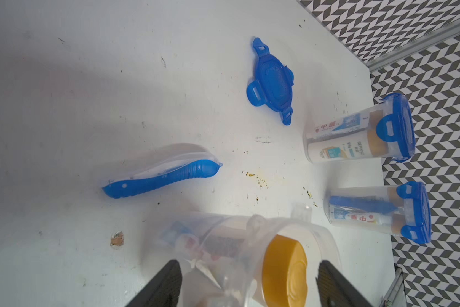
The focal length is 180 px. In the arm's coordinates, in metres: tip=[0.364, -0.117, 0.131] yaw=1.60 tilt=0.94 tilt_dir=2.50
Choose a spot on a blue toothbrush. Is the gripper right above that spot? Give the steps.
Blue toothbrush: pixel (160, 176)
Where the gripper would land: (165, 235)
Gap right in the picture ≈ -0.012 m
Gap up in the picture ≈ 0.052 m
Picture right, in the arm's axes = (cos(yaw), sin(yaw)) = (cos(1.60), sin(1.60)) = (-0.029, 1.000)
Picture up, in the arm's axes = (-sin(yaw), cos(yaw)) = (-1.000, -0.029)
Move = gap right × picture right + gap up × picture up = -0.012 × (-0.029, 1.000) + 0.052 × (-1.000, -0.029) = (-0.052, -0.014) m
New position = tip + move = (0.364, -0.117) + (-0.052, -0.014) = (0.312, -0.131) m
Length of the move = √((-0.052)² + (-0.014)²) = 0.054 m
Lined up (within 0.02 m)? 0.054 ≥ 0.02, so no
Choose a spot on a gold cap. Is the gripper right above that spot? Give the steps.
Gold cap: pixel (283, 272)
Where the gripper would land: (165, 235)
Gap right in the picture ≈ 0.022 m
Gap up in the picture ≈ -0.005 m
Picture right, in the arm's axes = (cos(yaw), sin(yaw)) = (cos(1.60), sin(1.60)) = (-0.029, 1.000)
Picture up, in the arm's axes = (-sin(yaw), cos(yaw)) = (-1.000, -0.029)
Move = gap right × picture right + gap up × picture up = 0.022 × (-0.029, 1.000) + (-0.005) × (-1.000, -0.029) = (0.004, 0.022) m
New position = tip + move = (0.364, -0.117) + (0.004, 0.022) = (0.368, -0.095) m
Length of the move = √(0.004² + 0.022²) = 0.022 m
Lined up (within 0.02 m)? 0.022 ≥ 0.02, so no
